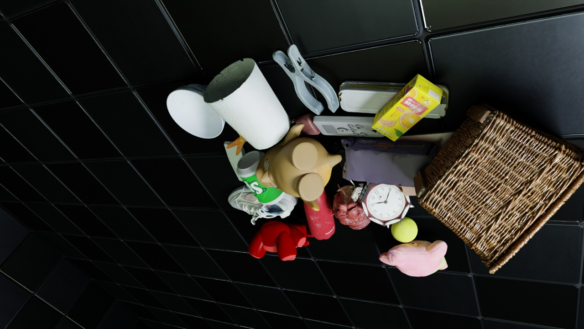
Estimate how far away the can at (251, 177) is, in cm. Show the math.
Endpoints: (246, 153), (273, 204)
True size ≈ 15.3 cm
Size in the image = √((273 − 246)² + (204 − 153)²) = 58 px
Focal length ≈ 420 px
Depth = focal length × true size / size in the image = 420 × 15.3 / 58 = 110.8 cm
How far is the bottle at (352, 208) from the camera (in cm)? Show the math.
Endpoints: (339, 187), (360, 229)
True size ≈ 11.8 cm
Size in the image = √((360 − 339)² + (229 − 187)²) = 47 px
Depth = focal length × true size / size in the image = 420 × 11.8 / 47 = 105.4 cm
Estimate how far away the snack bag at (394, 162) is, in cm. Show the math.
Endpoints: (341, 143), (435, 149)
True size ≈ 20.1 cm
Size in the image = √((435 − 341)² + (149 − 143)²) = 94 px
Depth = focal length × true size / size in the image = 420 × 20.1 / 94 = 89.8 cm
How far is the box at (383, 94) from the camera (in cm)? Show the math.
Endpoints: (338, 96), (448, 102)
True size ≈ 21.4 cm
Size in the image = √((448 − 338)² + (102 − 96)²) = 110 px
Depth = focal length × true size / size in the image = 420 × 21.4 / 110 = 81.7 cm
